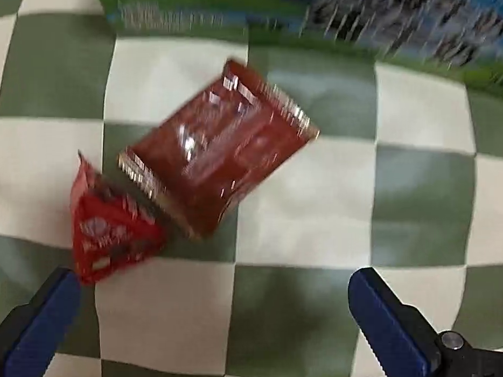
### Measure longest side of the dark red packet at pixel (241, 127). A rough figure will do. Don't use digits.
Nine centimetres.

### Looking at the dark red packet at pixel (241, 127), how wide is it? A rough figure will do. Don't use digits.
Six centimetres.

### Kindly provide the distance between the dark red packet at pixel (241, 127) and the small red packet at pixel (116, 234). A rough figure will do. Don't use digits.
Eight centimetres.

